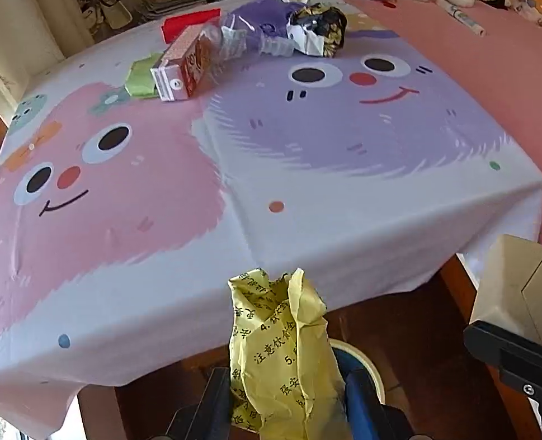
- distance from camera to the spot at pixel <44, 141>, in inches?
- Approx. 17 in.
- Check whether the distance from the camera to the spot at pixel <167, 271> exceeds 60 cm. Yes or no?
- No.
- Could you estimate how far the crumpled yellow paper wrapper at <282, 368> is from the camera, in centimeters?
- Approx. 11 cm.
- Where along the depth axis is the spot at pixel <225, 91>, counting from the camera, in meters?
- Approx. 0.41 m.
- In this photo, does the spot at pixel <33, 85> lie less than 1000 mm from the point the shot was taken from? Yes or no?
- Yes.
